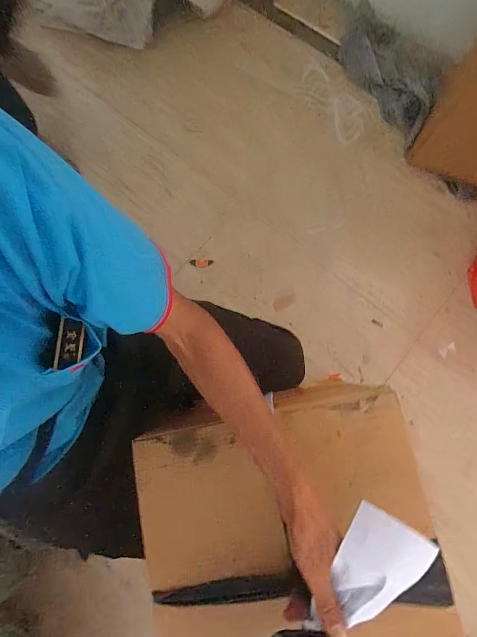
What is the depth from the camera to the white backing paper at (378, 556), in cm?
31.3
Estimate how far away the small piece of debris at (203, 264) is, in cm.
86.5
